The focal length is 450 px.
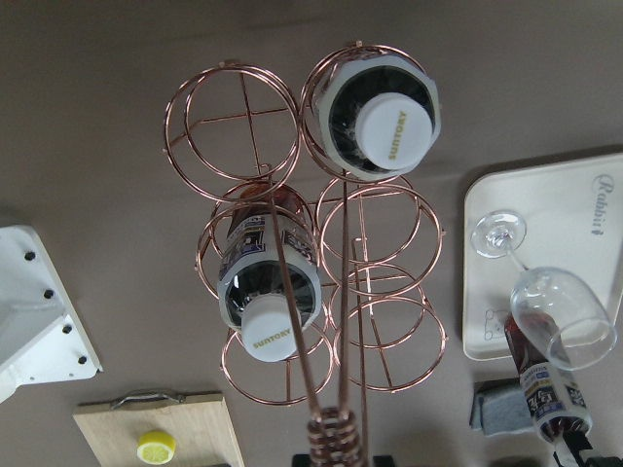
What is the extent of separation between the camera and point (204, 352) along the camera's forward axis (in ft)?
2.25

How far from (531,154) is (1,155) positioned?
0.60 meters

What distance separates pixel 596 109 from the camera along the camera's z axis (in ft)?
1.60

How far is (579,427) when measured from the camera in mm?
470

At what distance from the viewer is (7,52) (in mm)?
453

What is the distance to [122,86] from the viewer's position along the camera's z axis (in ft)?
1.55

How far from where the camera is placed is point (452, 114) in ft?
1.62

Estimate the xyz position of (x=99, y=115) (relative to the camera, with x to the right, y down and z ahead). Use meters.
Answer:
(-0.230, -0.131, 0.491)

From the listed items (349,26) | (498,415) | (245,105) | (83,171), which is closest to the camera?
(349,26)

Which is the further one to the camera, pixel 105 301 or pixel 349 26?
pixel 105 301

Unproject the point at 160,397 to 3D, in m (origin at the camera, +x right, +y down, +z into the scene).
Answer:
(-0.238, 0.253, 0.710)

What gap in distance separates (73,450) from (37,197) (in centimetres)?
53.8

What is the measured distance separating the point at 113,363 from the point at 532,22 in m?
0.71

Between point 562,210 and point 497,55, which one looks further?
point 562,210

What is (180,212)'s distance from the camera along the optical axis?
55.9 cm

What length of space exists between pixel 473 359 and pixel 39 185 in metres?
0.65

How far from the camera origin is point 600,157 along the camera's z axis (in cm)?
51.7

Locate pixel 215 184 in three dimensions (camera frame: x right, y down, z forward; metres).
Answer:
(-0.113, -0.061, 0.530)

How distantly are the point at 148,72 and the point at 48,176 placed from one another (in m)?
0.18

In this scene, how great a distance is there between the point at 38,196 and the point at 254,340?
17.32 inches

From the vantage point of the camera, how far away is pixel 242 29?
445mm

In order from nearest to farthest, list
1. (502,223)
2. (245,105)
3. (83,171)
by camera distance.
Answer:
(245,105) → (83,171) → (502,223)
